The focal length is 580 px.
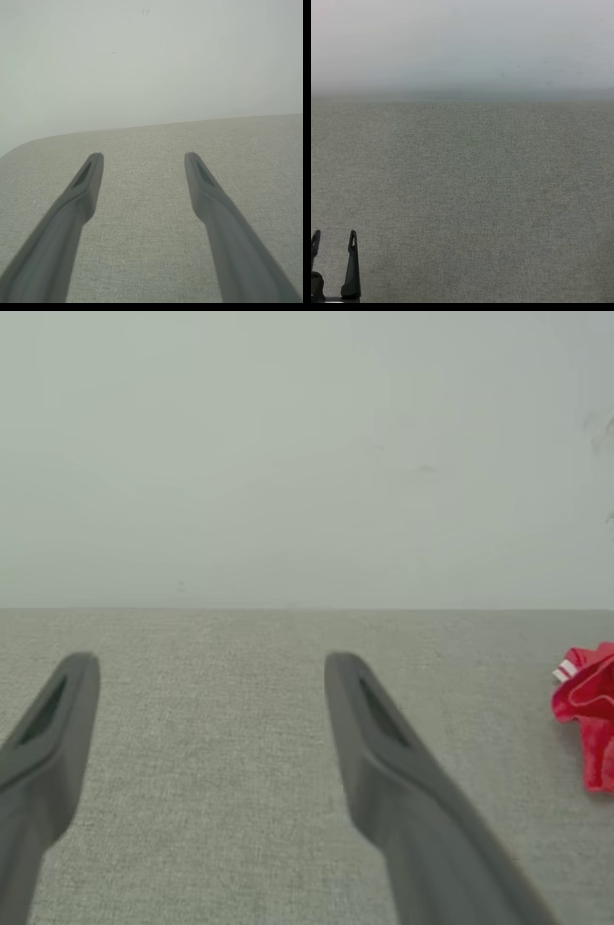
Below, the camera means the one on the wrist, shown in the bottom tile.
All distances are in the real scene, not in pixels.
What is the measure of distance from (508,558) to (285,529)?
0.25 metres

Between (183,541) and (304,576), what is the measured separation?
148 mm

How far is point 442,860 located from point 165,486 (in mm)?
615

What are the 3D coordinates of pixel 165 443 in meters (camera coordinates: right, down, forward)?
(-0.154, -0.191, 0.614)

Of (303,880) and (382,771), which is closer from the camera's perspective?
(382,771)

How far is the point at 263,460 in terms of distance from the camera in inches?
24.66

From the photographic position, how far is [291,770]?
0.29 meters

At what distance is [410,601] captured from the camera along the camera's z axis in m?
0.70

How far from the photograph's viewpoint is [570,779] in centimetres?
30.4

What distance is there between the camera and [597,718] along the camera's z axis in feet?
1.01

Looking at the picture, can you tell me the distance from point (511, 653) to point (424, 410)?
0.991 feet

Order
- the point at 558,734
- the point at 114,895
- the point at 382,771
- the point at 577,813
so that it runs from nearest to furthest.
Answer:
the point at 382,771 < the point at 114,895 < the point at 577,813 < the point at 558,734

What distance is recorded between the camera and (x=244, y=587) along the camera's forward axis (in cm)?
68.6

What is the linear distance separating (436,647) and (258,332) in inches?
14.40

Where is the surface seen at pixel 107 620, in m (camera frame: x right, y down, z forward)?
(-0.168, 0.001, 0.466)

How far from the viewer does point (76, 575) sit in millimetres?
672

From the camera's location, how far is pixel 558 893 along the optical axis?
0.24 meters

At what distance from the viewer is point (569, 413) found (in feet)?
2.02

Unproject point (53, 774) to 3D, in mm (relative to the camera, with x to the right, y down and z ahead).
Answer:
(-36, 22, 77)

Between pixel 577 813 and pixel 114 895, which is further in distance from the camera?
pixel 577 813

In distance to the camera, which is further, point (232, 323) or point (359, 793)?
point (232, 323)

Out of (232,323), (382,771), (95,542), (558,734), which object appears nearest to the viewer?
(382,771)

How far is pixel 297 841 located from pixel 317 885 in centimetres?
2.4
